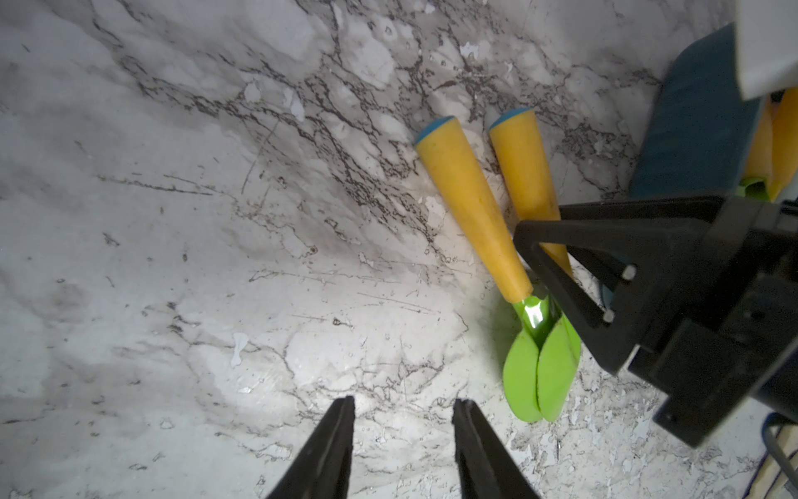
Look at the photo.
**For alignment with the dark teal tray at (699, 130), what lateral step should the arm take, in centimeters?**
From here, 19.4 centimeters right.

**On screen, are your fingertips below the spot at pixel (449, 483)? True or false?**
False.

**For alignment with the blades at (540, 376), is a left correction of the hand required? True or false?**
False.

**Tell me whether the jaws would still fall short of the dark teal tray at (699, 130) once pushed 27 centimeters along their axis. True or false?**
False.

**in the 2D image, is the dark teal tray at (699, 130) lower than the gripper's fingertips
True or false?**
False.

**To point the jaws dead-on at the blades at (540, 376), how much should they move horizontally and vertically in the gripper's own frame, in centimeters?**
It's 8.5 centimeters right and 5.3 centimeters down.

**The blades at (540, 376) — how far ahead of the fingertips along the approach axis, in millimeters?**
Approx. 61 millimeters.

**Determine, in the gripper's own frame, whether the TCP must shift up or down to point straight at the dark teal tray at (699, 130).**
Move up.

